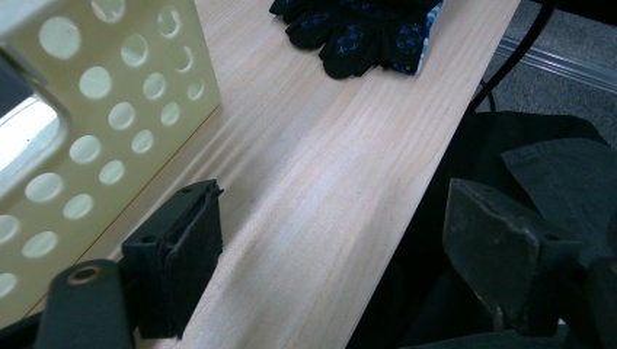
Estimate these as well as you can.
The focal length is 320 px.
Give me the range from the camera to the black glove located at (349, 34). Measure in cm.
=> Looks like 16.5 centimetres.
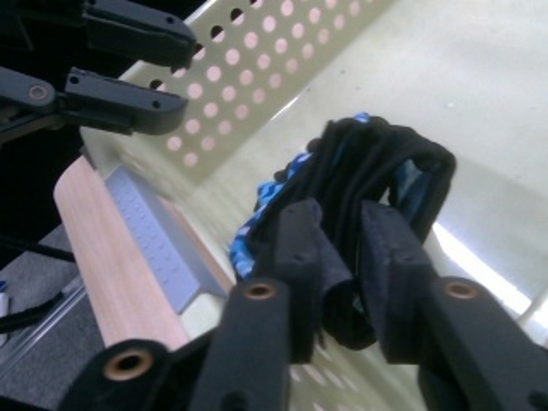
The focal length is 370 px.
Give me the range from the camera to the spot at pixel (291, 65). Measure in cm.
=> Looks like 24.6 centimetres.
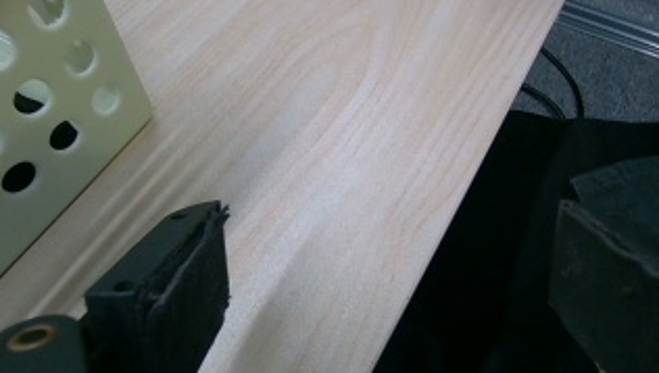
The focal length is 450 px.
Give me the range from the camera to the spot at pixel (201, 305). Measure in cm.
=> Looks like 7.9 centimetres.
